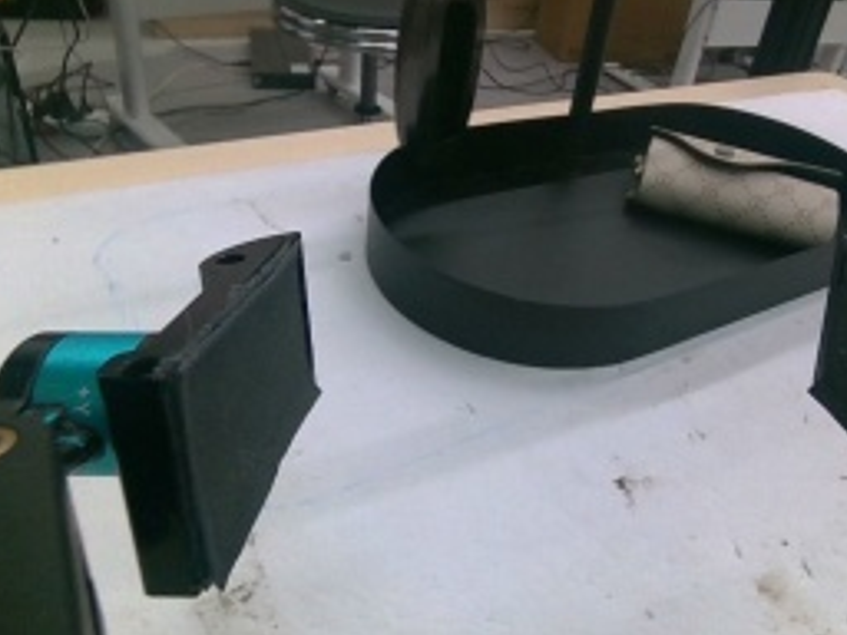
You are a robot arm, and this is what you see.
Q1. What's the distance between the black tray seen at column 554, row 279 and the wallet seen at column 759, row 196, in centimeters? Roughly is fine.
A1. roughly 13cm

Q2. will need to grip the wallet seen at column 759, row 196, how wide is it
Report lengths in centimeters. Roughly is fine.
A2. I'd estimate 4cm.

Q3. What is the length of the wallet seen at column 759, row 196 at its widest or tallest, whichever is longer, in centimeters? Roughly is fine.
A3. around 11cm

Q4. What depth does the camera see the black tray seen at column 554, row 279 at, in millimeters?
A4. Somewhere near 324mm.

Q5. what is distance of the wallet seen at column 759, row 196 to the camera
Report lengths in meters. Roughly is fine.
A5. The camera is 0.37m from the wallet seen at column 759, row 196.

